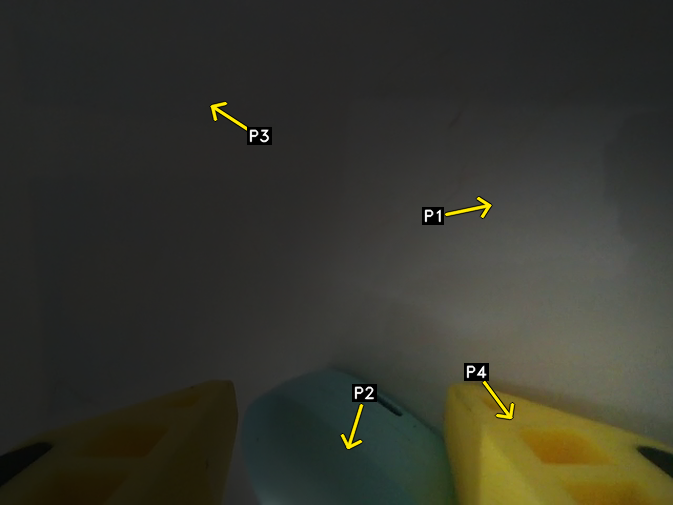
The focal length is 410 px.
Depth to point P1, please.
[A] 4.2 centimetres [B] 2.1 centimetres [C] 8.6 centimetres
C
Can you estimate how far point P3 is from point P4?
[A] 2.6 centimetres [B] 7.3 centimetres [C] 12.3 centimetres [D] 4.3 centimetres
C
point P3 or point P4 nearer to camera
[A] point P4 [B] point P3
A
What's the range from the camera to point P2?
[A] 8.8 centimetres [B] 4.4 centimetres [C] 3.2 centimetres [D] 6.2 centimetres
A
